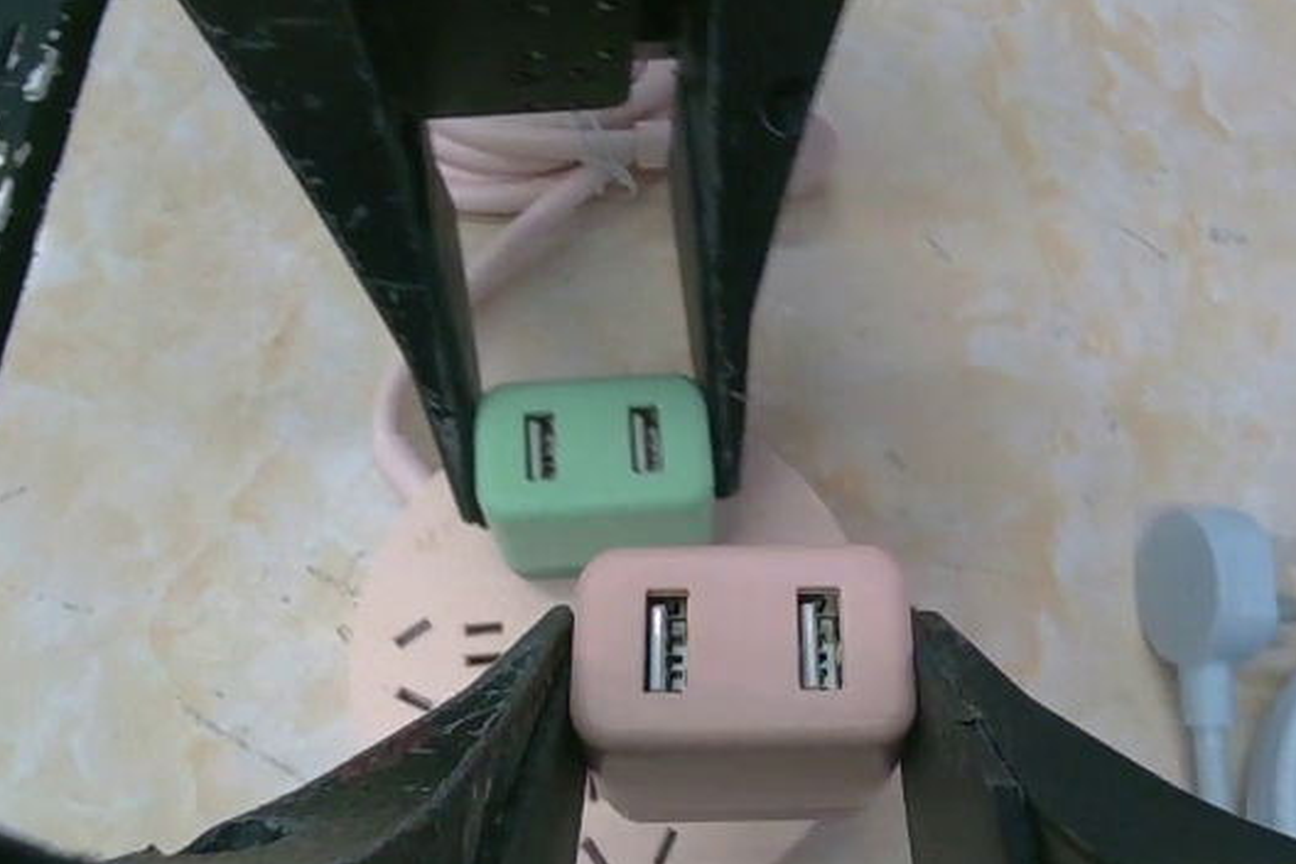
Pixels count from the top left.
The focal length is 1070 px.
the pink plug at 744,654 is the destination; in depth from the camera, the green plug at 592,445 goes closer
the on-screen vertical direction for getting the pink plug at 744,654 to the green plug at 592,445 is up
